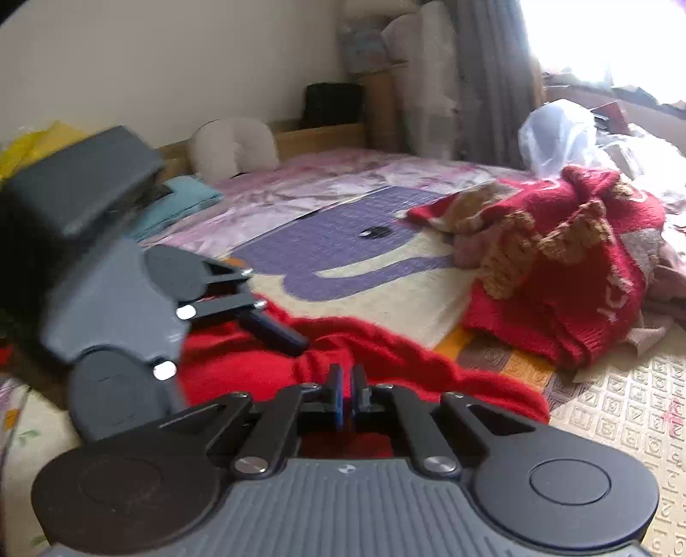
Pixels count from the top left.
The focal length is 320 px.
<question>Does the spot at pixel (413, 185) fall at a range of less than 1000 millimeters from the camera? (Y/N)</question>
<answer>Y</answer>
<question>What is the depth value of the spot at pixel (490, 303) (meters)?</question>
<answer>0.306 meters</answer>
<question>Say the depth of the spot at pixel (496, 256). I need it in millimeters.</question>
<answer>334 millimeters</answer>
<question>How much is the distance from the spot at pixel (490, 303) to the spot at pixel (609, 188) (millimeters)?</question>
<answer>258 millimeters</answer>
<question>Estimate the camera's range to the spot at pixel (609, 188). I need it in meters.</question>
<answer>0.303 meters</answer>
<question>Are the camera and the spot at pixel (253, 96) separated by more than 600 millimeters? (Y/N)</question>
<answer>Y</answer>
